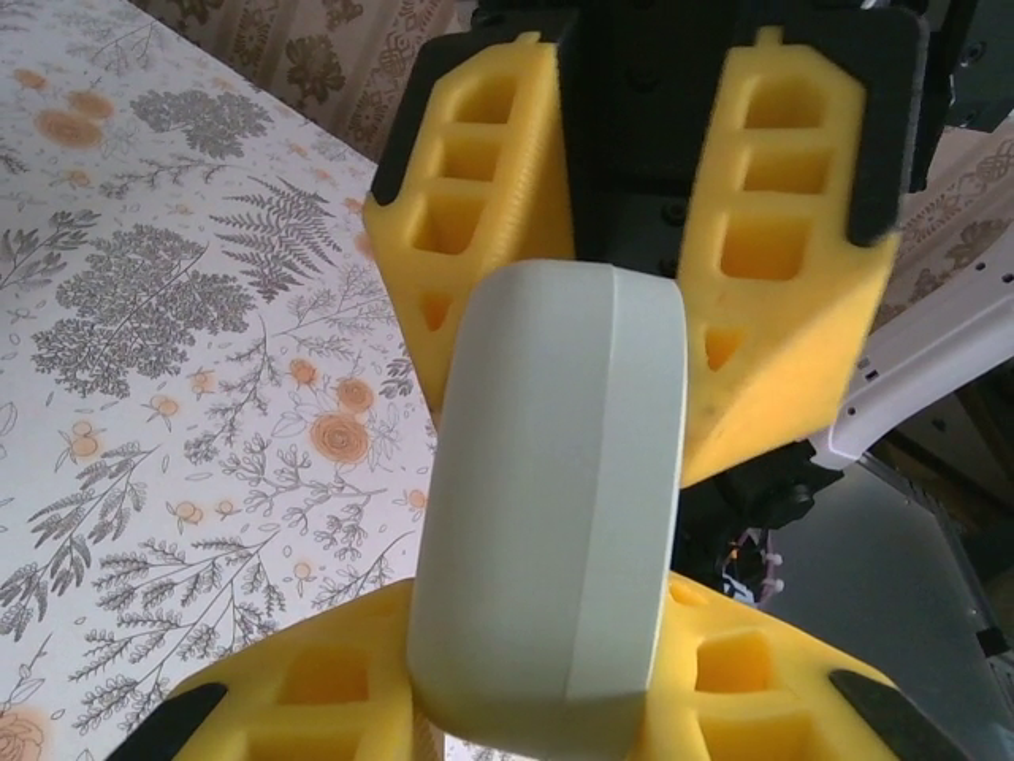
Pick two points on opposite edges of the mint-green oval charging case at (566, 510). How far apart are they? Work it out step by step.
True span ~ 2.6 cm
Opposite edges: (429, 493), (674, 525)
Span in pixels = sqrt((674 - 429)**2 + (525 - 493)**2) = 247 px
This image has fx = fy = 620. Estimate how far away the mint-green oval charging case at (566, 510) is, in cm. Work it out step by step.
Distance = focal length * true span / span in pixels = 620 * 2.6 / 247 = 6.5 cm
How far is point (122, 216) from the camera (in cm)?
42.5
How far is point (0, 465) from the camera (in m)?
0.293
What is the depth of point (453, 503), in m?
0.065
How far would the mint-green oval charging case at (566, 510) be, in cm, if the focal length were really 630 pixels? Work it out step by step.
Distance = focal length * true span / span in pixels = 630 * 2.6 / 247 = 6.6 cm
